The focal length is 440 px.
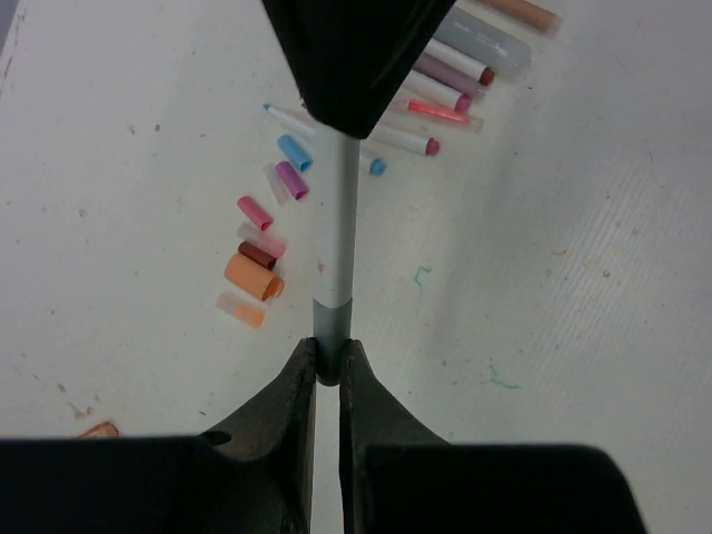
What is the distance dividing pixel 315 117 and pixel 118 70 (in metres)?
0.41

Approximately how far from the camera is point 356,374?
0.348ft

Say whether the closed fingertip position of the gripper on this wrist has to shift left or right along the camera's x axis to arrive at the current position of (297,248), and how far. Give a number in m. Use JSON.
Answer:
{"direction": "left", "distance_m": 0.043}

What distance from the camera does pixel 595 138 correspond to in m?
0.29

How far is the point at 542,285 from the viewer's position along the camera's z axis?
0.968 feet

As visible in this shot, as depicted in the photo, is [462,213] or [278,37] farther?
[462,213]

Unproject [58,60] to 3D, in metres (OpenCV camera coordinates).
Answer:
(-0.289, -0.199, 0.407)

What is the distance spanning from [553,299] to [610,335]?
0.04 metres

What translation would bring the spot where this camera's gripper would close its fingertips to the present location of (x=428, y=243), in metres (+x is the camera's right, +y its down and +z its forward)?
(0.056, -0.044, 0.167)

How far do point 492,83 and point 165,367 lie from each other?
13.57 inches

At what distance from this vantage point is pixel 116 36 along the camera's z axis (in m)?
0.39

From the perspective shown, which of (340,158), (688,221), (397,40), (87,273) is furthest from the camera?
(87,273)

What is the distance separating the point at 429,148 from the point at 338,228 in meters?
0.21

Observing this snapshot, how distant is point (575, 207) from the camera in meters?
0.29

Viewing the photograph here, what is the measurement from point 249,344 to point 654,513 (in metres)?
0.30

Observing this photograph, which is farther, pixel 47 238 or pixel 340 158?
pixel 47 238

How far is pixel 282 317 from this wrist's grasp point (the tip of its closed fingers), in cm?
20.3

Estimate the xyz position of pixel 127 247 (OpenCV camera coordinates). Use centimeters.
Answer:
(-20.9, -2.0, 38.2)

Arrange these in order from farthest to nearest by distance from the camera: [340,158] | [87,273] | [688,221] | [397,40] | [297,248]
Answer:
[87,273]
[297,248]
[688,221]
[340,158]
[397,40]

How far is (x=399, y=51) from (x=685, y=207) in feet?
0.94

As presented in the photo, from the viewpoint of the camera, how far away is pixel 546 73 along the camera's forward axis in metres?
0.30

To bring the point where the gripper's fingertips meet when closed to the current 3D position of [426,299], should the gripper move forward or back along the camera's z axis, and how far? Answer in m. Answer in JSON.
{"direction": "forward", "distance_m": 0.167}

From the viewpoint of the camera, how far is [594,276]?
0.941ft

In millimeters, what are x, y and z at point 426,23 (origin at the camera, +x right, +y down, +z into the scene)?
(10, -40, 69)

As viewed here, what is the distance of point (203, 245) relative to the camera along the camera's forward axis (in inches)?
14.27

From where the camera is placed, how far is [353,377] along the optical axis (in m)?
0.10

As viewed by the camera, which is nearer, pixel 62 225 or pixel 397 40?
pixel 397 40
